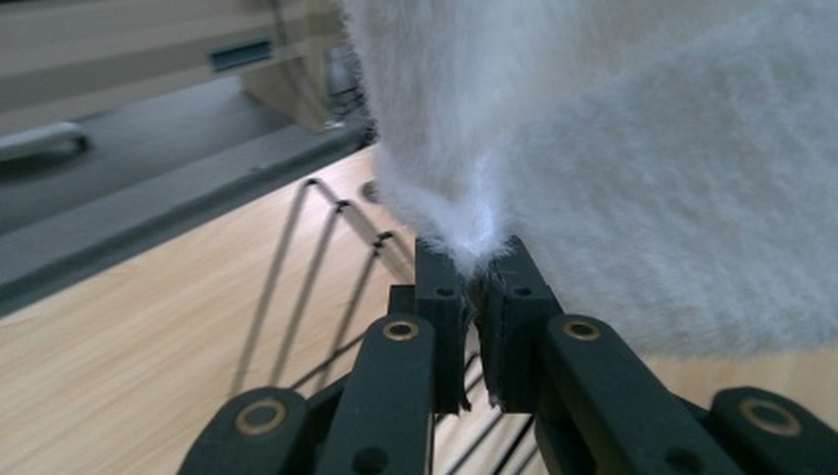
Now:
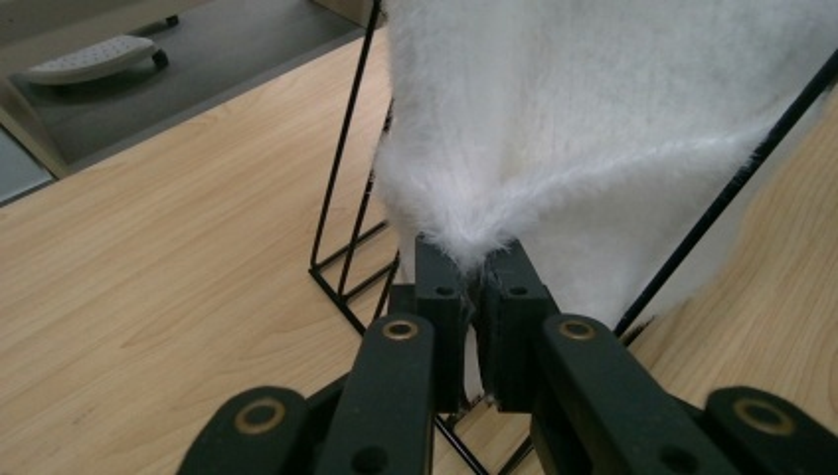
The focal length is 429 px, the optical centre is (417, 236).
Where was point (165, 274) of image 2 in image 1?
[67, 449]
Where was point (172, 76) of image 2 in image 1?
[92, 161]
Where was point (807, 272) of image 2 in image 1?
hidden
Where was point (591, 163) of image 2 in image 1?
hidden
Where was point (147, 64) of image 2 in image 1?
[67, 147]
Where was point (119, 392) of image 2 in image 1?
out of view
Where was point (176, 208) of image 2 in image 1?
[88, 371]
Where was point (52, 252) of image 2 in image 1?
out of view
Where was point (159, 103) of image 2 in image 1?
[74, 189]
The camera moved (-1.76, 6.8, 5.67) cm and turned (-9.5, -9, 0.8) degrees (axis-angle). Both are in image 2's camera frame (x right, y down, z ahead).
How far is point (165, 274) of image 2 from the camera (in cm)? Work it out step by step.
Same point in image 1: (67, 449)
Lens distortion: small
Corrected for the turn = (67, 449) rotated by (9.5, 9, -0.8) degrees = (186, 354)
Parallax in y = 354 - 274 = 80 px
Pixels from centre = 354 - 236 = 118 px
Depth = (focal length · move down - pixels from centre · move ahead) / parallax = (429 · 6.8 - 118 · 5.67) / 80 = (2917.2 - 669.06) / 80 = 2248.14 / 80 = 28.1 cm
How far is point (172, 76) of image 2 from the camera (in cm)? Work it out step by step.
Same point in image 1: (92, 161)
Lens distortion: small
Corrected for the turn = (92, 161) rotated by (9.5, 9, -0.8) degrees = (176, 100)
Parallax in y = 100 - 76 = 24 px
Pixels from centre = 100 - 236 = -136 px
Depth = (focal length · move down - pixels from centre · move ahead) / parallax = (429 · 6.8 - (-136) · 5.67) / 24 = (2917.2 - (-771.12)) / 24 = 3688.32 / 24 = 153.7 cm
